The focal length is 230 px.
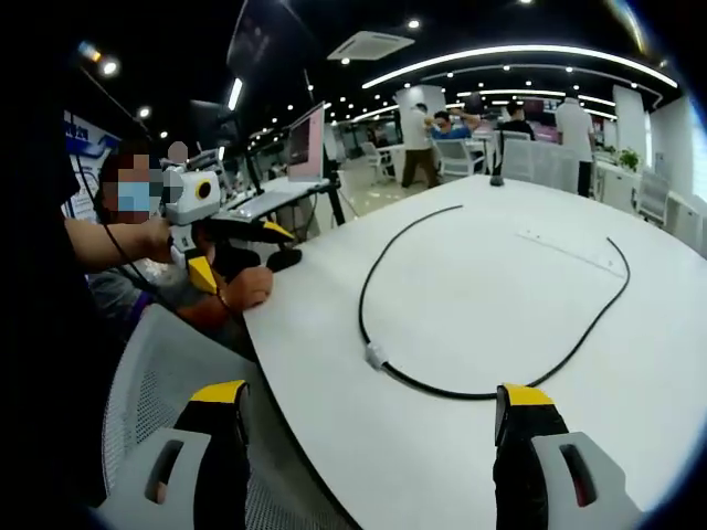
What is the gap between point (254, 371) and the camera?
314 mm

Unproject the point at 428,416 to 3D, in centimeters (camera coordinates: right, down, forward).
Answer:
(6.5, 14.4, 19.8)

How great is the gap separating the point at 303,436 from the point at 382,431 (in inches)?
3.37

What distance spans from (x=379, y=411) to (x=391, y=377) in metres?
0.046

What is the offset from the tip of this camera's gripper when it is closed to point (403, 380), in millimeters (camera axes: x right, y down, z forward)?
(41, 56, 113)

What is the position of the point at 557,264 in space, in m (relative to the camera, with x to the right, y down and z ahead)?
(0.374, -0.019, 0.336)

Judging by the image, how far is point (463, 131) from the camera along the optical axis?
2198 mm

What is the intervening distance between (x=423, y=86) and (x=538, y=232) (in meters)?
5.490

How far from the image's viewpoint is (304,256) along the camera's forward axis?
574 millimetres

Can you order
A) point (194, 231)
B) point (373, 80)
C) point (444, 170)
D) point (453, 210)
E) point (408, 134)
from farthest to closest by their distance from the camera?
point (373, 80)
point (408, 134)
point (444, 170)
point (453, 210)
point (194, 231)

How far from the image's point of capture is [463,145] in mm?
2217

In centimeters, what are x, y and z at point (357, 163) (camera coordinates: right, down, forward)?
(-14.3, -254.9, 497.4)

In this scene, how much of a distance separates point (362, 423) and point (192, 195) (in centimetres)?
32.9

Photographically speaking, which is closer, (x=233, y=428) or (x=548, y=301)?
(x=233, y=428)

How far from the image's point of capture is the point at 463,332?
28.0 cm

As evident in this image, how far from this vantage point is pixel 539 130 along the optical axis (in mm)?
1960

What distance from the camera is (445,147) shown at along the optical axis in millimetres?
2439

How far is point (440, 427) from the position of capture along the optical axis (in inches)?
7.24

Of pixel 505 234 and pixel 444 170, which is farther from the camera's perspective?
pixel 444 170

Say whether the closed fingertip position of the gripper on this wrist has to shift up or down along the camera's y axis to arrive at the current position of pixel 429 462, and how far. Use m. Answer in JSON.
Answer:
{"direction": "down", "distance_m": 0.110}

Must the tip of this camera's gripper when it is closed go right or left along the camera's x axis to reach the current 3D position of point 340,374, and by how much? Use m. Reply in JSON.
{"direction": "left", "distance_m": 0.032}

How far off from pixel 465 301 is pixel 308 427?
0.273 metres

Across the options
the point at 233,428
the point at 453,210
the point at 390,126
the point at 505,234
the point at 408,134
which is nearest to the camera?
the point at 233,428

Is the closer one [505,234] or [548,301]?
[548,301]

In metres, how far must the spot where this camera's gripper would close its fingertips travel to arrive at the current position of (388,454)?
0.120

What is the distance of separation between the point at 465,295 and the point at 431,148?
3.485m

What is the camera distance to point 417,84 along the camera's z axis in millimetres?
3881
